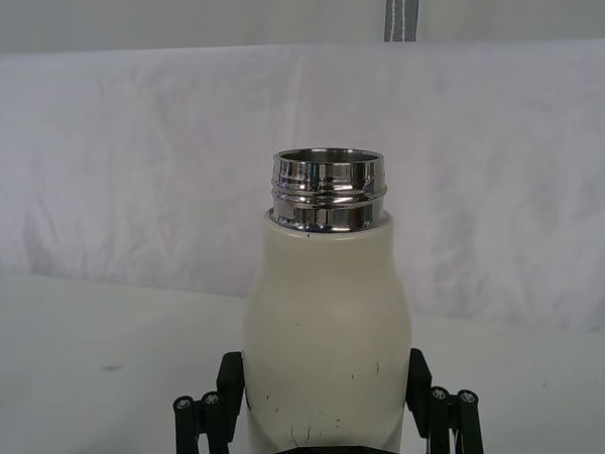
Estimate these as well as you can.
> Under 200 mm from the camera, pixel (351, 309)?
yes
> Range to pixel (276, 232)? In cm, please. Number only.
13.8
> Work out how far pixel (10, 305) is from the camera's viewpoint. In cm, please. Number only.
49.7
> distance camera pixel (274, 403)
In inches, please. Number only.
5.7
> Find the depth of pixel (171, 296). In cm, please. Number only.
51.7
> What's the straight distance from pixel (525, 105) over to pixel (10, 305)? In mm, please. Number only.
660
